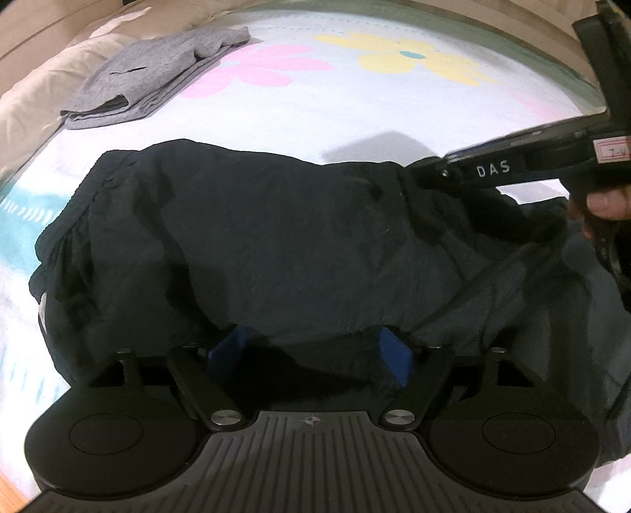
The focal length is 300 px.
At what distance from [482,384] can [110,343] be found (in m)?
0.168

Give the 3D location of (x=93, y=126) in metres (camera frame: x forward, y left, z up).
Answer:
(0.277, 0.301, 0.186)

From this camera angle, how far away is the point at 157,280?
147mm

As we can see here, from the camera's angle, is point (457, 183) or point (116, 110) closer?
point (457, 183)

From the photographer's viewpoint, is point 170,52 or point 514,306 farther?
point 170,52

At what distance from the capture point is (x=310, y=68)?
34.3 cm

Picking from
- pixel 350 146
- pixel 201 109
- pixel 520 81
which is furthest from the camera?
pixel 520 81

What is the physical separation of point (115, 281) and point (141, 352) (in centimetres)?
4.9

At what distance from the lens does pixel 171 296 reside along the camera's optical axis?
0.145 m

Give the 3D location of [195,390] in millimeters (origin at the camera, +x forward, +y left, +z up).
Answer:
(71, 33, -35)

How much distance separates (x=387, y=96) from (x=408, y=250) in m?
0.249

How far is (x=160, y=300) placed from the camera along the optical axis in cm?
14.3

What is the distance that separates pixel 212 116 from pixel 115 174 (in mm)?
128

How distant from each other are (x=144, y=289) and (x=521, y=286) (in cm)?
21.4

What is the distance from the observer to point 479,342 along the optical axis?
5.24 inches

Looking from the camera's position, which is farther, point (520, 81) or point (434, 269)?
point (520, 81)

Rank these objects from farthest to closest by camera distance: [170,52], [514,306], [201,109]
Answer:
1. [170,52]
2. [201,109]
3. [514,306]

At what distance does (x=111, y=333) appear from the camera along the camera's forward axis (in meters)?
0.129

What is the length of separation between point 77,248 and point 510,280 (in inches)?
10.89

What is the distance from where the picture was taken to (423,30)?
1.787 feet

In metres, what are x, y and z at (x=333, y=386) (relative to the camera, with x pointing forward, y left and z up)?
(0.130, -0.008, -0.057)

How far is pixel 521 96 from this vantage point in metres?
0.382

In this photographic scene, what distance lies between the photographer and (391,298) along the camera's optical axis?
14.7cm
